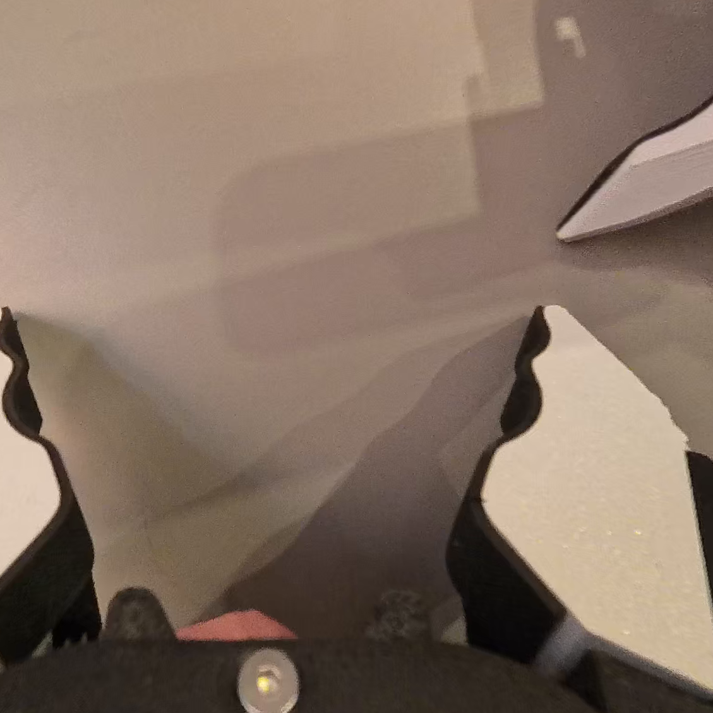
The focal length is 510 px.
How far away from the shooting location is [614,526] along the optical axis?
0.248 feet

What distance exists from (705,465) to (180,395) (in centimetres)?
10.6

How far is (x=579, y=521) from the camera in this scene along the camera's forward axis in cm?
7.5

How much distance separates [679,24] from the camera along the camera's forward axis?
15.4 centimetres

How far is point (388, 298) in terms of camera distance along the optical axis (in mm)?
139

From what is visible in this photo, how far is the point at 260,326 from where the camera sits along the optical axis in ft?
0.43

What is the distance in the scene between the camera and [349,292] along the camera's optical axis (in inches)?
5.39

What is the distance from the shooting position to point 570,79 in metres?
0.15

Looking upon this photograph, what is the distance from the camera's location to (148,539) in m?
0.13

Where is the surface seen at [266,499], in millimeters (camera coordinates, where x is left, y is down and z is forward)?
(25, 37, 132)

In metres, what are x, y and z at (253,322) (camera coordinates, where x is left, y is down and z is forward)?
(0.029, -0.009, 0.132)

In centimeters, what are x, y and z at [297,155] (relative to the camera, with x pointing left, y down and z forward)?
(1.8, -5.5, 13.5)

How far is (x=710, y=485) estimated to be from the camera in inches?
3.29
